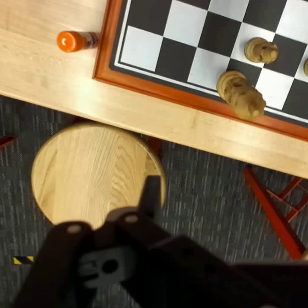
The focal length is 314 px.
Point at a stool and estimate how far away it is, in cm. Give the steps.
Pixel: (96, 171)
Endpoints: (31, 188), (159, 159)
Span in pixels = √((159 - 31)² + (188 - 159)²) = 131 px
Actual span ≈ 32.6 cm
Distance = focal length × actual span / span in pixels = 314 × 32.6 / 131 = 78.1 cm
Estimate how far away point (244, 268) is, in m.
0.089
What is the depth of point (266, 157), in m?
0.414
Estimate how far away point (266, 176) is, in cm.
139.0
